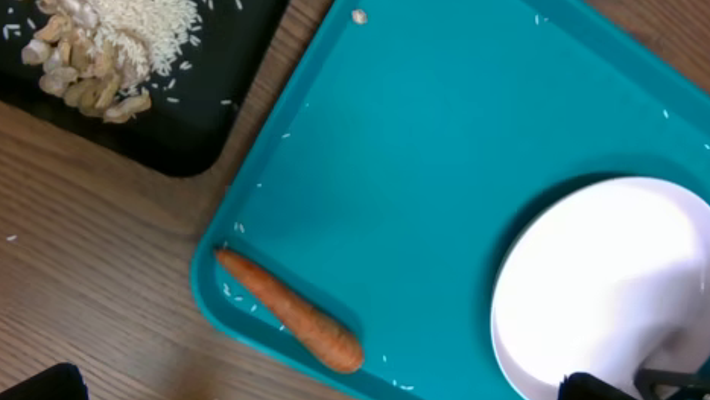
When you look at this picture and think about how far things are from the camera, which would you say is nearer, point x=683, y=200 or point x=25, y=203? Point x=25, y=203
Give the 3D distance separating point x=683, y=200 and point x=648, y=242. 3.7cm
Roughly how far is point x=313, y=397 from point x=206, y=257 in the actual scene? 13.7cm
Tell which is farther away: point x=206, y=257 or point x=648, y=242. Point x=648, y=242
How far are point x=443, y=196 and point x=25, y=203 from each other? 27.7cm
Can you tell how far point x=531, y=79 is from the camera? 34.0cm
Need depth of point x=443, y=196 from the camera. 34.6cm
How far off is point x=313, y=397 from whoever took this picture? 36.5cm
